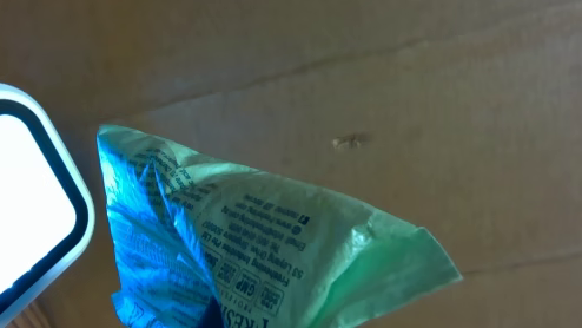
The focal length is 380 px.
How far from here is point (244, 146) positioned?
230 millimetres

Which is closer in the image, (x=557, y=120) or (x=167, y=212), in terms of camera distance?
(x=167, y=212)

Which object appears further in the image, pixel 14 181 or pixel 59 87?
pixel 59 87

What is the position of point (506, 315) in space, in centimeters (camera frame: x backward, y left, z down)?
(-25.1, -13.7, 9.7)

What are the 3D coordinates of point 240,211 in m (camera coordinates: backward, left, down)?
(-0.085, 0.011, 0.011)

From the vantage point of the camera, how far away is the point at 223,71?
21.9 centimetres

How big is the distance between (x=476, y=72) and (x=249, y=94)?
4.91 inches

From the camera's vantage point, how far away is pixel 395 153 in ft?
0.743

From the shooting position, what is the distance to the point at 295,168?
0.762 ft

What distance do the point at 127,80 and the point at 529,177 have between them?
24.0 cm

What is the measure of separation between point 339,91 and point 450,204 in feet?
0.311

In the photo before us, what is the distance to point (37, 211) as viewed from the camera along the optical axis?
156 millimetres

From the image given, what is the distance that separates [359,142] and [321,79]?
0.139 feet

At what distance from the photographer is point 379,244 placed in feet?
0.271

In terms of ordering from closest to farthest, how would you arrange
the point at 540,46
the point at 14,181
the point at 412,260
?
the point at 412,260 < the point at 14,181 < the point at 540,46

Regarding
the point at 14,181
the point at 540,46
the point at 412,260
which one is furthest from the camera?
the point at 540,46

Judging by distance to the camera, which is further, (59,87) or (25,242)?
(59,87)

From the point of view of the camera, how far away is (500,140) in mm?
221

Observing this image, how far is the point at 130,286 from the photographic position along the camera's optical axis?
0.117 metres

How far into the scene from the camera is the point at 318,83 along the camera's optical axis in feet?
0.717

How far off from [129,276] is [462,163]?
0.188 meters

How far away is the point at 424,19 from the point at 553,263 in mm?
165

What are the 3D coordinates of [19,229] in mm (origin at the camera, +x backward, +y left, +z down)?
(-148, 111, 27)
